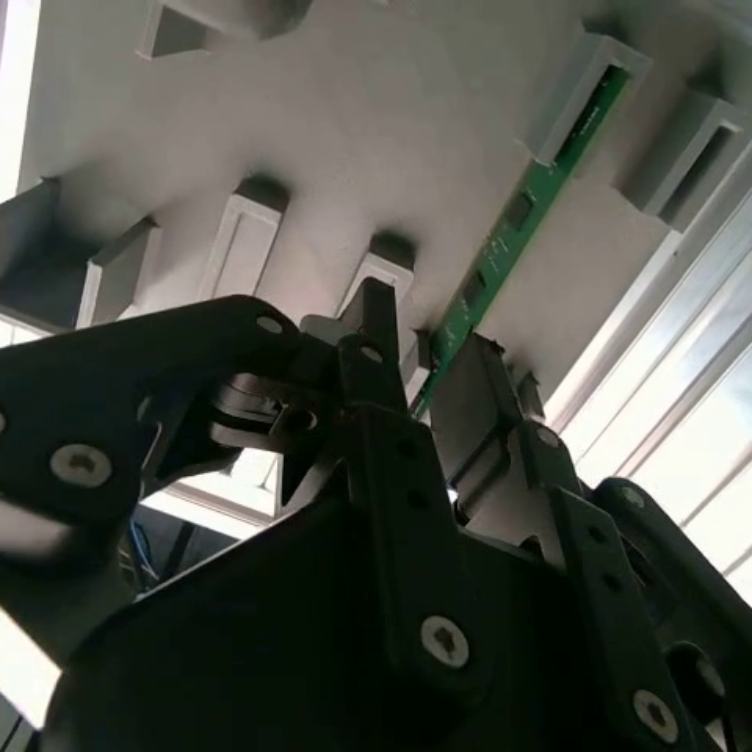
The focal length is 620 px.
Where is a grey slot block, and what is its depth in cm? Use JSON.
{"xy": [704, 137], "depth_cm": 17.1}
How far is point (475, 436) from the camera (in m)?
0.132
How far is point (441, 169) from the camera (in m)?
0.200
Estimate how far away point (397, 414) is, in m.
0.100
